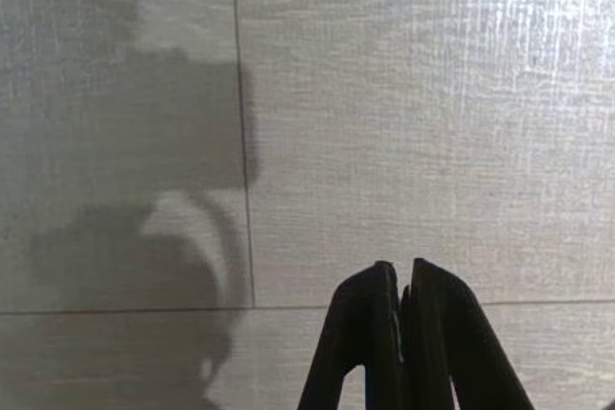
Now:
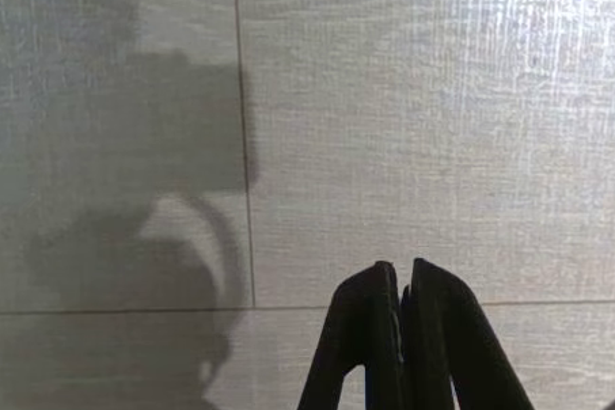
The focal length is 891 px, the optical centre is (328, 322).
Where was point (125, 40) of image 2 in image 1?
[124, 39]
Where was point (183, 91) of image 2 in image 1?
[183, 91]
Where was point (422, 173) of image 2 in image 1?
[422, 172]
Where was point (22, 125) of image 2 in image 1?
[21, 125]
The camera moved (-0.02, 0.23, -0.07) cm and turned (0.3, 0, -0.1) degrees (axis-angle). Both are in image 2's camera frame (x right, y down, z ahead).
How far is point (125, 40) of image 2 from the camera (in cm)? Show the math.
Match in image 1: (124, 39)
Lens distortion: small
Corrected for the turn = (124, 39) rotated by (-0.3, 0, 0.1) degrees = (125, 44)
Disparity in y = 44 − 40 = 4 px, too small to triangulate
Depth by eye ≈ 41.7 cm
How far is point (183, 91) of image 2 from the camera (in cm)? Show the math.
Match in image 1: (183, 91)
Lens distortion: small
Corrected for the turn = (183, 91) rotated by (-0.3, 0, 0.1) degrees = (184, 96)
Disparity in y = 96 − 91 = 5 px, too small to triangulate
Depth by eye ≈ 42.5 cm
